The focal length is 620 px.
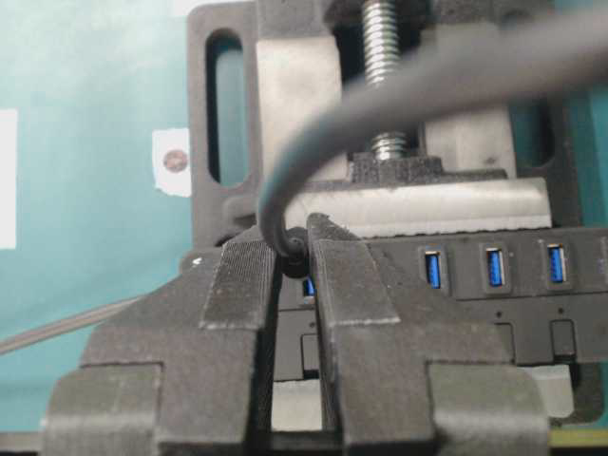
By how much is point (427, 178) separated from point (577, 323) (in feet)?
0.228

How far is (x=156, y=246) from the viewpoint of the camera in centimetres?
26.7

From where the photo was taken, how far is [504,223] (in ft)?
0.692

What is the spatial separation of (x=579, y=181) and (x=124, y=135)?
20.1 centimetres

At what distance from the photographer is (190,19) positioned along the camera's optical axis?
0.274m

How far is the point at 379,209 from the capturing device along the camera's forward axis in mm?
212

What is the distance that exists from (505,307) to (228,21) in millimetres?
169

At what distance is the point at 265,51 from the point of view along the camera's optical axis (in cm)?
24.7

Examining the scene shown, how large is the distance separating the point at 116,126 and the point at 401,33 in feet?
0.427

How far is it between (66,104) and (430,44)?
16.1 centimetres

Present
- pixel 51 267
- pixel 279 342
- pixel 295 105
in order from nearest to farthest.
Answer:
pixel 279 342
pixel 295 105
pixel 51 267

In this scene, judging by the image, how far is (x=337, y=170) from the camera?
9.01 inches

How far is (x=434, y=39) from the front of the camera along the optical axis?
0.247m

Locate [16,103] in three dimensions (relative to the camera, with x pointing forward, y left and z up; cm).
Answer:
(27.7, 12.8, 6.0)

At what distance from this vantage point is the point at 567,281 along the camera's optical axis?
206 millimetres

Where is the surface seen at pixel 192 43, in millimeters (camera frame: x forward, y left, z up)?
(272, 48, 86)

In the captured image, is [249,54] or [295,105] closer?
[295,105]

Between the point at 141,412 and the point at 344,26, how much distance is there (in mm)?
205

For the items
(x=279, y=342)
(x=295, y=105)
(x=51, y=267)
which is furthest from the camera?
(x=51, y=267)

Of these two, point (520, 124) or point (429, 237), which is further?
point (520, 124)

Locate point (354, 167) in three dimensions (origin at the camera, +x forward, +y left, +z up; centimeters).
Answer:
(22.0, -2.0, 2.5)

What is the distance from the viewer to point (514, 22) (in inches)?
10.79

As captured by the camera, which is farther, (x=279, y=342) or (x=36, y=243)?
(x=36, y=243)
